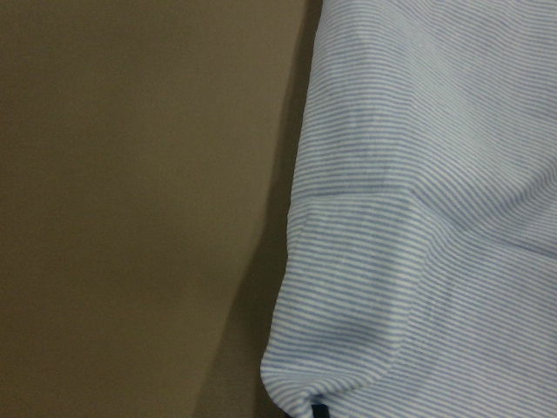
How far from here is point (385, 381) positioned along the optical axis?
176 millimetres

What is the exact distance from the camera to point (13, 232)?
18.4 cm

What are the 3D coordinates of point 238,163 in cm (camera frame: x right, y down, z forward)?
(-2.1, -2.4, 20.4)

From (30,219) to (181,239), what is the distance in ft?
0.23

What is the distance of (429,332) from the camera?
189 mm

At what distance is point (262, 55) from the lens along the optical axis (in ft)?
0.70

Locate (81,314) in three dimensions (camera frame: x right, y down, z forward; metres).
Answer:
(-0.089, 0.047, 0.183)

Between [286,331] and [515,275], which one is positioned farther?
[515,275]

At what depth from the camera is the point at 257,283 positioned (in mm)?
195

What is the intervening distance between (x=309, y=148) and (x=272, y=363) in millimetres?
91

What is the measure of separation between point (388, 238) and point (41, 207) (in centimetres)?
15.6

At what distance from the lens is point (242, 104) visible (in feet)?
0.69

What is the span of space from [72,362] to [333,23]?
0.647 feet

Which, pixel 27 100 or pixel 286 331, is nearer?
pixel 286 331

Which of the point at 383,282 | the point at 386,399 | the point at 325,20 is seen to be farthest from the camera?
the point at 325,20

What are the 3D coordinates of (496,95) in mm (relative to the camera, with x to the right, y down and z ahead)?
(114, -61, 212)

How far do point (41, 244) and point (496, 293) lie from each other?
0.22m

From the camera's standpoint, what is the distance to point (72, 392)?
0.18m

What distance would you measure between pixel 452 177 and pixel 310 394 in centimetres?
10.8

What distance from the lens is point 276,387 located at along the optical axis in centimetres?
15.4

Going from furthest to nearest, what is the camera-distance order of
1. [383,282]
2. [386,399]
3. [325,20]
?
[325,20]
[386,399]
[383,282]

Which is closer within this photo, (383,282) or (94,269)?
(383,282)

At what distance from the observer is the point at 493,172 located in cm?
18.8
